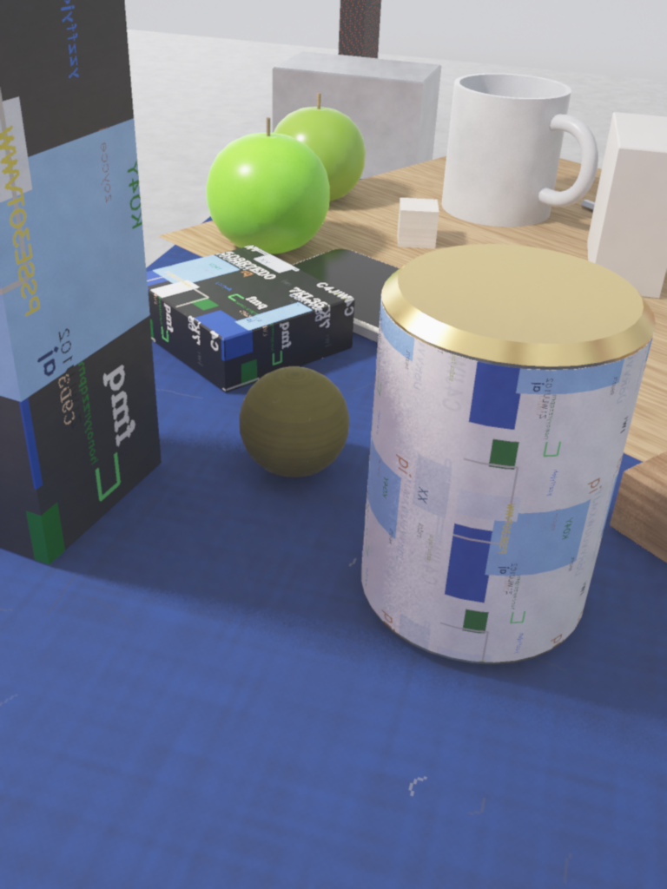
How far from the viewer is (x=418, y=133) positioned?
2421mm

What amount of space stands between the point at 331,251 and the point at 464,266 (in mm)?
289

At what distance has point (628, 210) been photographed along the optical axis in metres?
0.496

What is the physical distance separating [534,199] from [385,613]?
402mm

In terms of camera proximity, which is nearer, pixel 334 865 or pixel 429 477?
pixel 334 865

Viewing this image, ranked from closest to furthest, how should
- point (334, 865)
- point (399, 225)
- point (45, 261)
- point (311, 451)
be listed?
point (334, 865)
point (45, 261)
point (311, 451)
point (399, 225)

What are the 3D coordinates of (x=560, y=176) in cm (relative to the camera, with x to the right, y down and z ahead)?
(17.7, -20.9, 71.1)

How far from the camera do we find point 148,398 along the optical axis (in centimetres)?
34.2

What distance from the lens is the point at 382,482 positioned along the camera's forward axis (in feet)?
0.872

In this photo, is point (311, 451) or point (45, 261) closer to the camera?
point (45, 261)

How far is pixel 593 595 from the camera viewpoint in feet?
1.015

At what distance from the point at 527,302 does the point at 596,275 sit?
0.031m

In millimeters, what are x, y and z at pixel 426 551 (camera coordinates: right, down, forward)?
(27, 31, 260)

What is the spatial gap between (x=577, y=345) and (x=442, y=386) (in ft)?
0.113

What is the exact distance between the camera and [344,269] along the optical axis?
0.517 metres

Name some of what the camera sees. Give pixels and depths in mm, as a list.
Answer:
- can (497,444): 233 mm
- ball (293,422): 332 mm

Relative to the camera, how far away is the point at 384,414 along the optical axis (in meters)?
0.256

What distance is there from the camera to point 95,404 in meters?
0.311
